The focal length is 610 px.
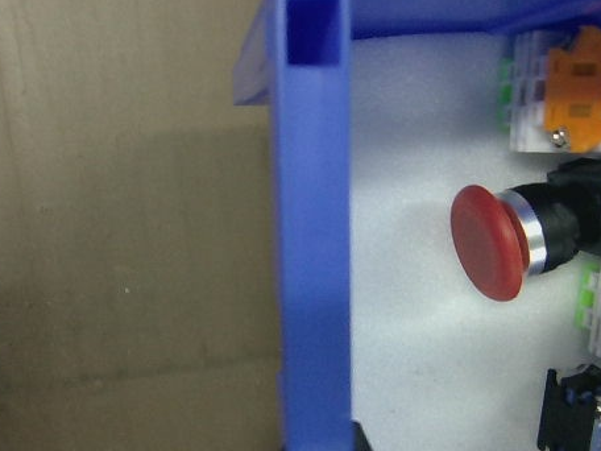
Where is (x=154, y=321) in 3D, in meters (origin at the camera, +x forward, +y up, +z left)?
(0.294, -0.047, 0.071)

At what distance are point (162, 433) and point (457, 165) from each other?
7.82 inches

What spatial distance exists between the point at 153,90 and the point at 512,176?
16.4cm

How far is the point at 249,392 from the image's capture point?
1.001 ft

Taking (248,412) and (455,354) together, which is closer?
(455,354)

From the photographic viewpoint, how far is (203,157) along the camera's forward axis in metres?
0.29

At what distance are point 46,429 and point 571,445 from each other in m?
0.23

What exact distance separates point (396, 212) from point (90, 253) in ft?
0.51

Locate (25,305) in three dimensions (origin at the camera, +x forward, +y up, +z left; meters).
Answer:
(0.286, -0.038, 0.131)

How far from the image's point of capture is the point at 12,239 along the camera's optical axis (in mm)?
282

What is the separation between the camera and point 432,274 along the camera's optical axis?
214mm

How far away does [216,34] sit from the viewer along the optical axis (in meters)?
0.28

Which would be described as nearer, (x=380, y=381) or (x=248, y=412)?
(x=380, y=381)

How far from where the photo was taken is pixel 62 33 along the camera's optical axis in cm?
27.3

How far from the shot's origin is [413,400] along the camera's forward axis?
0.725ft

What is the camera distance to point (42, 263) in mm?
285

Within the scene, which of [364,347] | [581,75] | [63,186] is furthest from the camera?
[63,186]

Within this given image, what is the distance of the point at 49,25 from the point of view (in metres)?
0.27

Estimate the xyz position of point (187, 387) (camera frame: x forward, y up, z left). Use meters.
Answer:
(0.301, -0.081, 0.056)

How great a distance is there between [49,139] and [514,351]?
21.9 cm

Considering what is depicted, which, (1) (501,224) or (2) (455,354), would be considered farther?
(2) (455,354)

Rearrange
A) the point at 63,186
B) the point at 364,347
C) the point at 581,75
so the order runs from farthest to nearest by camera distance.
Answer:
1. the point at 63,186
2. the point at 364,347
3. the point at 581,75

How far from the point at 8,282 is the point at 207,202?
10.1 cm
